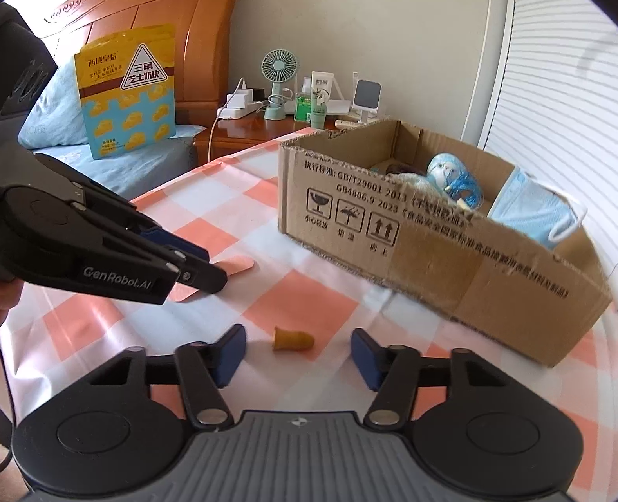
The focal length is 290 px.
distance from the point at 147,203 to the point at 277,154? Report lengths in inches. The distance is about 7.5 in.
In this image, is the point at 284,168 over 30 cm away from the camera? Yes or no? no
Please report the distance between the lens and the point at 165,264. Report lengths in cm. It's roughly 11.6 cm from the lens.
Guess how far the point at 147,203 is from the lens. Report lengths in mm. Roughly 266 mm from the viewpoint.
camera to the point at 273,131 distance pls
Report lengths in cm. Close to 66.8 cm.
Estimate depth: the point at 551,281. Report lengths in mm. Maybe 126 mm.
